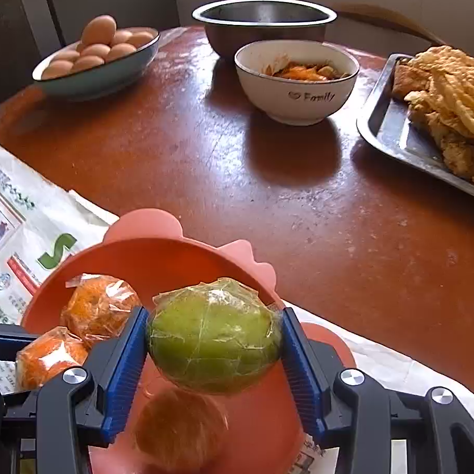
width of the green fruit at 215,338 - 45 mm
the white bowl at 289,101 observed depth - 235 mm
